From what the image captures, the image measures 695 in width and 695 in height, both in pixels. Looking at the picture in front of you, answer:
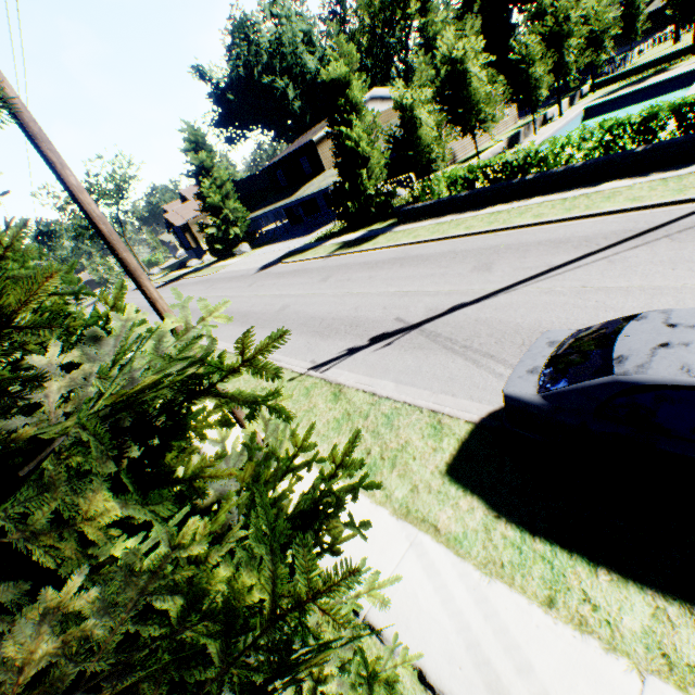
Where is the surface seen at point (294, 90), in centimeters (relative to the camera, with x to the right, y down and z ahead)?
(-751, -3661, 4953)

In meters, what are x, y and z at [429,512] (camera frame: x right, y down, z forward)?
(1.09, 2.18, 4.61)

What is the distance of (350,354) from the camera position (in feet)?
30.8

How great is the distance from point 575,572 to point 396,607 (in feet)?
6.15

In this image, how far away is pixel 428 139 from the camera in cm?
1753

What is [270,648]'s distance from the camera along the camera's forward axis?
1240 mm

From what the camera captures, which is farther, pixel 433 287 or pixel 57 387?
pixel 433 287

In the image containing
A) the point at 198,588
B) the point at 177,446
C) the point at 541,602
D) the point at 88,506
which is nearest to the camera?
the point at 198,588

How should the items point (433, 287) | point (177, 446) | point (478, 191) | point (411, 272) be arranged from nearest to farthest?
point (177, 446) → point (433, 287) → point (411, 272) → point (478, 191)

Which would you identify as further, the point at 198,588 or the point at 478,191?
the point at 478,191

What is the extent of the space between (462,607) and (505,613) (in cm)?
42

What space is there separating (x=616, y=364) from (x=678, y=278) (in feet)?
16.5

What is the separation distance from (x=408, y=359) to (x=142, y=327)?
6175 millimetres

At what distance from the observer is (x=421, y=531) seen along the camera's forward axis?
4.44 m

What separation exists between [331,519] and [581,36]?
3876cm

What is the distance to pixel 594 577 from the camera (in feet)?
11.1

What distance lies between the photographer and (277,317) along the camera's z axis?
1463 cm

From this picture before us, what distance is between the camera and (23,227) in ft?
7.34

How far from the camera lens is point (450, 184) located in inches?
701

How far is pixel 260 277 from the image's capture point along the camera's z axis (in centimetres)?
2358

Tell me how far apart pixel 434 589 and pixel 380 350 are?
18.7ft

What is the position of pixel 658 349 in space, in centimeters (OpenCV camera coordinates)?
(304, 2, 339)

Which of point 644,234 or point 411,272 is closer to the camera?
point 644,234
